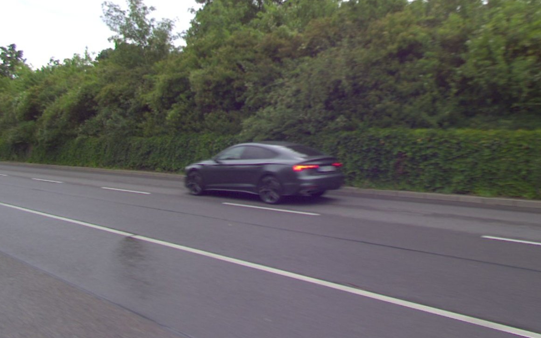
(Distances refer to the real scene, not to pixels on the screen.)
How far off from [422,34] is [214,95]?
8.77 metres

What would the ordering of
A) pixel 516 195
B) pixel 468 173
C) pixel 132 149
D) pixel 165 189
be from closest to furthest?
pixel 516 195 < pixel 468 173 < pixel 165 189 < pixel 132 149

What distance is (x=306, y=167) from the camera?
9.82 m

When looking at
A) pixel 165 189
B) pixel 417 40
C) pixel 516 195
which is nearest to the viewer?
pixel 516 195

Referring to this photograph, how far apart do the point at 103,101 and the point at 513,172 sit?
809 inches

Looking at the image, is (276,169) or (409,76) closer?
(276,169)

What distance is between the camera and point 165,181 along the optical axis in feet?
59.0

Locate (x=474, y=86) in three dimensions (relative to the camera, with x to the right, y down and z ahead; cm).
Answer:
(556, -217, 1224)

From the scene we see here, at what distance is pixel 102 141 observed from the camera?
78.5ft

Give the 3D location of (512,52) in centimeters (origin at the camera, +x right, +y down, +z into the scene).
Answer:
(578, -271, 1068)

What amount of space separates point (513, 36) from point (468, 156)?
120 inches

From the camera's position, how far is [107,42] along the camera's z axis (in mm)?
26440

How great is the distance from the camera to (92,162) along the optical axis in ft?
78.9

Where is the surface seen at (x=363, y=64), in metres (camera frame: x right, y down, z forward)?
(2.69, -2.95, 13.16)

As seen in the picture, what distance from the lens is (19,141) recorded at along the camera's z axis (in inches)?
1219

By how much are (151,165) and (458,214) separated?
46.6 ft

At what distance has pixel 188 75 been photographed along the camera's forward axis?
19.7 metres

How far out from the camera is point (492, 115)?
11655 millimetres

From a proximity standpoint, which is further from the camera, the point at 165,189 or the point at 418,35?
the point at 165,189

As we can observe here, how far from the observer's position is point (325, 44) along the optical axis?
16298 mm

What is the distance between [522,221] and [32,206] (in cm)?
1079

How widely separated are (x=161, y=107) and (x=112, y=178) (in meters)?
3.53
